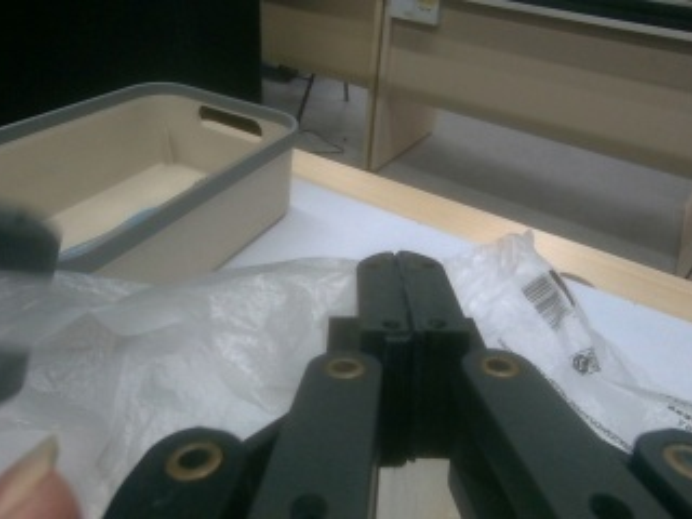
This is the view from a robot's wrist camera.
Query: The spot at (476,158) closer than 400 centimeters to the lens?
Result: yes
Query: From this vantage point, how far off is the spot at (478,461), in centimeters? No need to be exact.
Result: 7 centimeters from the camera.
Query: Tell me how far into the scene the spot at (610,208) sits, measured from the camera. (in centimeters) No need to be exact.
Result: I'd say 190 centimeters.
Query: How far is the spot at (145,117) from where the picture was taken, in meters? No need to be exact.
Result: Roughly 0.49 meters from the viewpoint.
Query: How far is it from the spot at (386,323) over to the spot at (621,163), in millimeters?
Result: 2564 millimeters
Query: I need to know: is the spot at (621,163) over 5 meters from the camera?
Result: no
